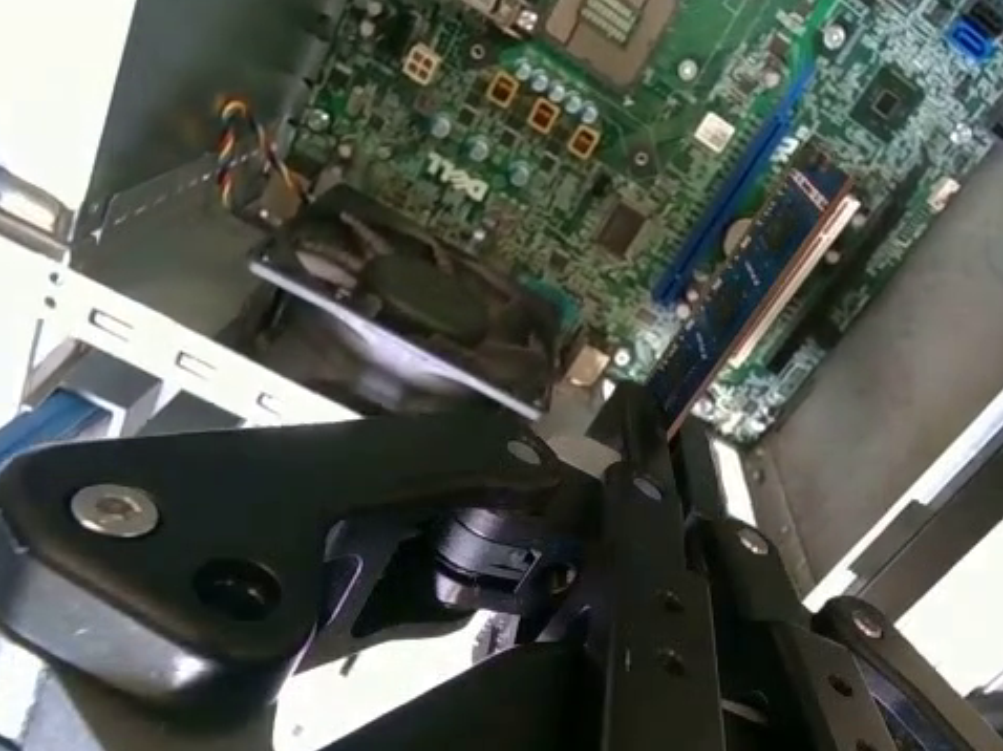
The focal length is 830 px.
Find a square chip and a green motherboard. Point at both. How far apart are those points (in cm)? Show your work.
Square chip: at (890, 101), depth ≈ 32.7 cm
Green motherboard: at (578, 135), depth ≈ 32.7 cm
Gap in the image plane ≈ 12.5 cm
Depth gap = 32.7 − 32.7 = 0.0 cm
Distance = √(gap in the image plane² + depth gap²) = √(12.5² + 0.0²) = 12.5 cm
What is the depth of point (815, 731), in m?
0.082
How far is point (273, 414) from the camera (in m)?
0.224
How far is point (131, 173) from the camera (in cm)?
22.6
